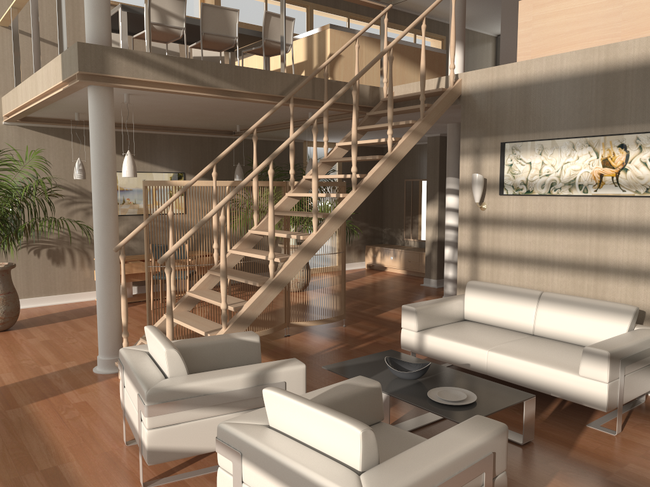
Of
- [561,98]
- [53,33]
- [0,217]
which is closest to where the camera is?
[561,98]

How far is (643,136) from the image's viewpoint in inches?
167

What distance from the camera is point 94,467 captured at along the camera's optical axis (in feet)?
10.4

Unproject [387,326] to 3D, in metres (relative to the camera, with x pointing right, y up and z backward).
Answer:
(0.71, -0.95, -6.43)

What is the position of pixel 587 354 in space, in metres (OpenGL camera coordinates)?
(1.66, -0.70, -3.55)

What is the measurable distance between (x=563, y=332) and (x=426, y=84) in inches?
115

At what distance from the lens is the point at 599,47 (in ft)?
14.7

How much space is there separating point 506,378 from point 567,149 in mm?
2024

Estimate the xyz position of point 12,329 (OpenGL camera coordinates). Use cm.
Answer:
(-349, -96, -629)

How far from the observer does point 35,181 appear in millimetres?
5788

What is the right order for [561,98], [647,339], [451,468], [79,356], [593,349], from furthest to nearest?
[79,356], [561,98], [647,339], [593,349], [451,468]

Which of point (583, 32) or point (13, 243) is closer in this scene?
point (583, 32)

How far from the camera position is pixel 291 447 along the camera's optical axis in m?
2.17

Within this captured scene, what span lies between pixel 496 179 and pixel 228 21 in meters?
3.30

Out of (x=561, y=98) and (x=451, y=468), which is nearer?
(x=451, y=468)

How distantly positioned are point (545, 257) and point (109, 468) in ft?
12.5

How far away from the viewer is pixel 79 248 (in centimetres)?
778

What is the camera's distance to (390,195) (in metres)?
11.1

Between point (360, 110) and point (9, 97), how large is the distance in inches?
164

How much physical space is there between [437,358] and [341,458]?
2606 mm

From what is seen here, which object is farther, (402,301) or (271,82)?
(402,301)

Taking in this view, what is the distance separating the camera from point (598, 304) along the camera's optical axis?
164 inches

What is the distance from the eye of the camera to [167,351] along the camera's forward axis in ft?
9.75
